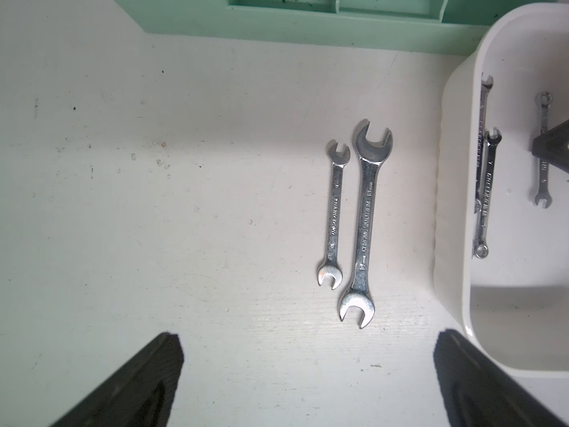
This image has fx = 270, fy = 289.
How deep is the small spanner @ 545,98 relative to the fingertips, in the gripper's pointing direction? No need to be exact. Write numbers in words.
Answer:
twenty centimetres
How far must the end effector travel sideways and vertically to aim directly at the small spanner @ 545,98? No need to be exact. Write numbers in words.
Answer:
right by twenty-two centimetres, then up by five centimetres
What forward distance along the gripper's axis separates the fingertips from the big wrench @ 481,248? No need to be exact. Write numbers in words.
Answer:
fourteen centimetres
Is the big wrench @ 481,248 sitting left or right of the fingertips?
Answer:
right
